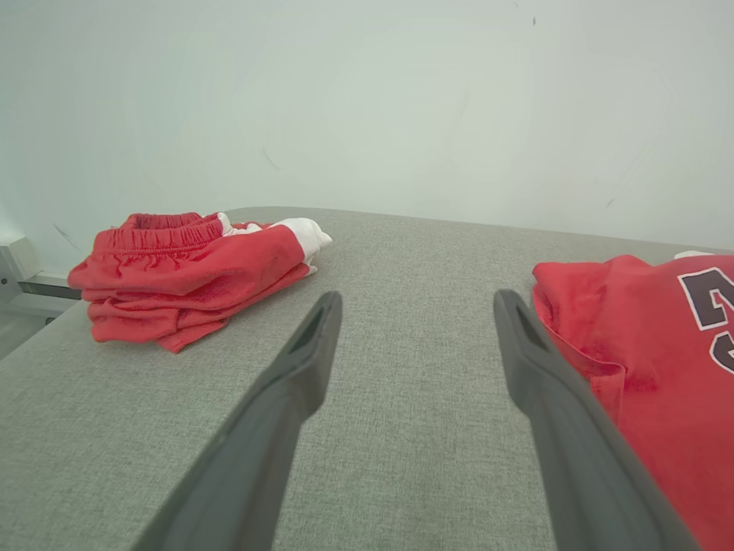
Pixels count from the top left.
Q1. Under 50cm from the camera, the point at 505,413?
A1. Yes

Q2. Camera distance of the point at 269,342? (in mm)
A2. It's about 276mm away.

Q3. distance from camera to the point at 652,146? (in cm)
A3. Approximately 54.1cm.

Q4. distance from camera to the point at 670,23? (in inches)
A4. Roughly 18.5in from the viewpoint.

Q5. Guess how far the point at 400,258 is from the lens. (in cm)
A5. I'd estimate 38.0cm.

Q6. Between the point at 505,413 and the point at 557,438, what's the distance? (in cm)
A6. The distance is about 16.9cm.

